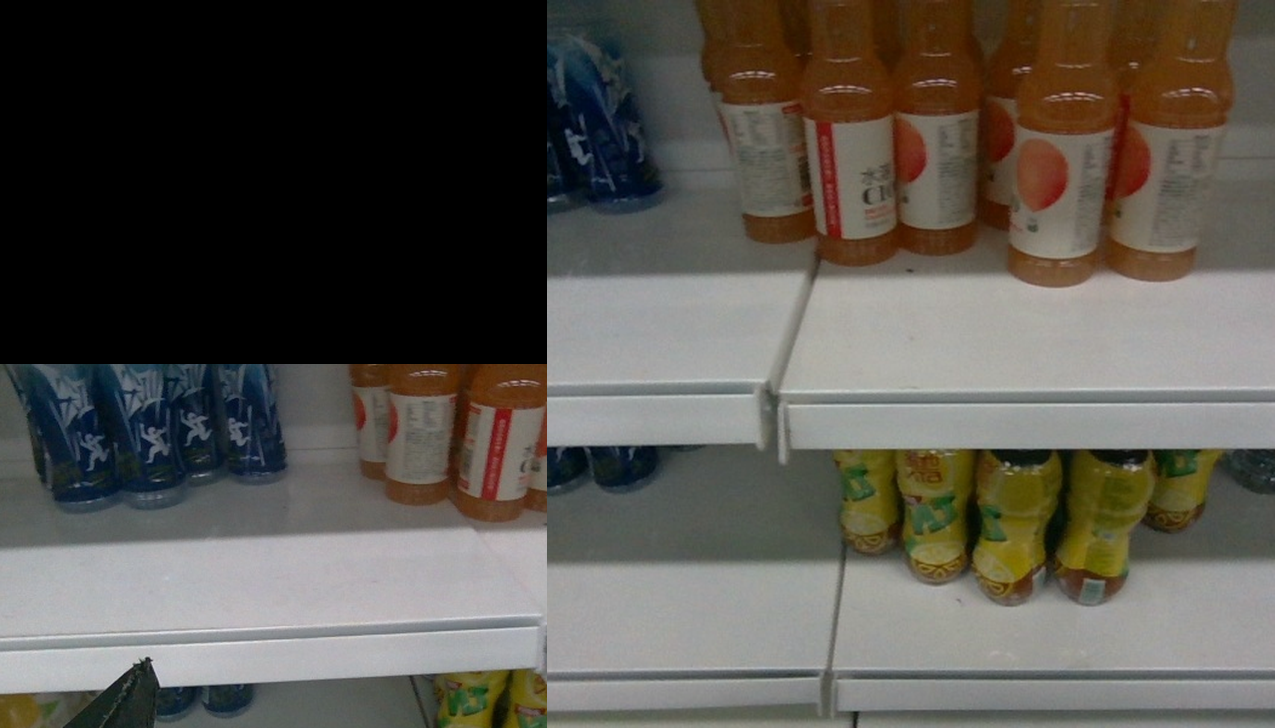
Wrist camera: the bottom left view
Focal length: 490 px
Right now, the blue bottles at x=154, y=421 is 423 millimeters from the gripper tips.
